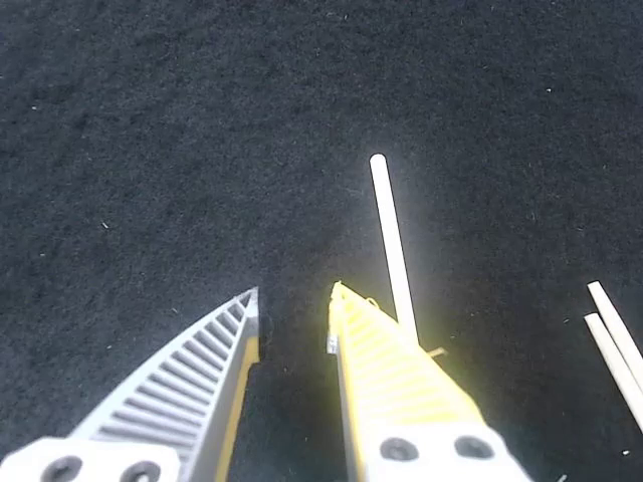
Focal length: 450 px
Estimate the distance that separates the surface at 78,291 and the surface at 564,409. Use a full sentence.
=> The vector from the surface at 78,291 to the surface at 564,409 has a length of 178mm.
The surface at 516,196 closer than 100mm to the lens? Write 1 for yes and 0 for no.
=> 0
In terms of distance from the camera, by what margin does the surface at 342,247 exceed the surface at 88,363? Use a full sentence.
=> The camera's distance to the surface at 342,247 is greater than its distance to the surface at 88,363 by 25mm.
